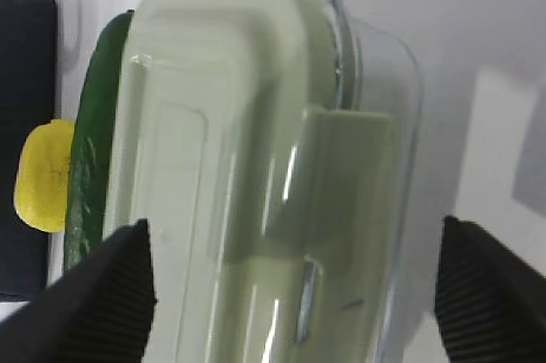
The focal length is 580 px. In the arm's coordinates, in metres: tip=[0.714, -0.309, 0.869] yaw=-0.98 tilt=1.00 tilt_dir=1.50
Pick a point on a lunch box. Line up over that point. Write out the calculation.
Lunch box: at (261, 183)
Spot straight below the gripper: (327, 255)
Error right in the image ~ -0.011 m
Error up in the image ~ 0.016 m
Image right, in the arm's axes = (cos(yaw), sin(yaw)) = (cos(-0.98), sin(-0.98)) = (0.557, -0.830)
Image up, in the arm's axes = (-sin(yaw), cos(yaw)) = (0.830, 0.557)
Move = error right * image right + error up * image up = -0.011 * (0.557, -0.830) + 0.016 * (0.830, 0.557) = (0.007, 0.018) m
Target = tip + move = (0.714, -0.309) + (0.007, 0.018) = (0.721, -0.291) m
Length of the move = sqrt(0.007**2 + 0.018**2) = 0.019 m
Already lined up (within 0.02 m)? 0.019 < 0.02, so yes
